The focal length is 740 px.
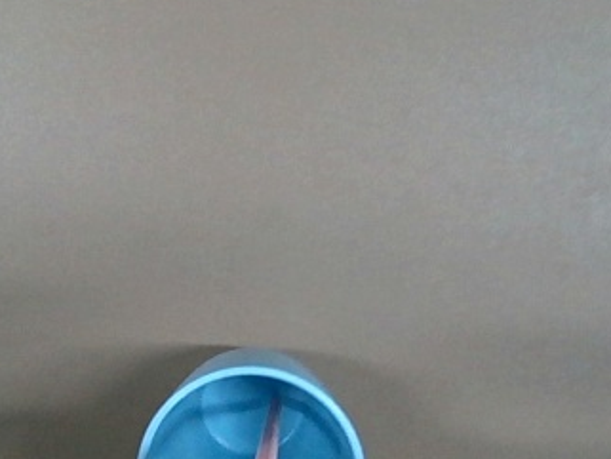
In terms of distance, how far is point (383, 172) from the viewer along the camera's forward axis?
350mm

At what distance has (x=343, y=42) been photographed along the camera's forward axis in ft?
1.139

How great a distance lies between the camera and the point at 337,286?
0.349 metres

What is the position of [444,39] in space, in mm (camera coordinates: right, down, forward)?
(65, -88, 351)

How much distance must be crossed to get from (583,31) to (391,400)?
0.648 ft

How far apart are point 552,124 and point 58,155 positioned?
0.761ft

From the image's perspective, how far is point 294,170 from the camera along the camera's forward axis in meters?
0.347

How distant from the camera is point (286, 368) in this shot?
0.269 meters

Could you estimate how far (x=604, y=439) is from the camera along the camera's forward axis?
1.181 feet

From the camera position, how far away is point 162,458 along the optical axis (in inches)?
11.19

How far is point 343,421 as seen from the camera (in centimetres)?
25.4

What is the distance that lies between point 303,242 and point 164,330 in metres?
0.077

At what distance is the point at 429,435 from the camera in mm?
354

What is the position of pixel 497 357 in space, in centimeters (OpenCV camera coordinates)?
(9.3, 6.2, 35.6)

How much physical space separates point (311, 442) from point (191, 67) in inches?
7.07

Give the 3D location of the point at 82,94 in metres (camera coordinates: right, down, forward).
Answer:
(-0.102, -0.062, 0.339)

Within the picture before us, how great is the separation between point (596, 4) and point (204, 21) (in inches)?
7.24

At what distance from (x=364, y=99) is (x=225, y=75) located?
0.214 feet
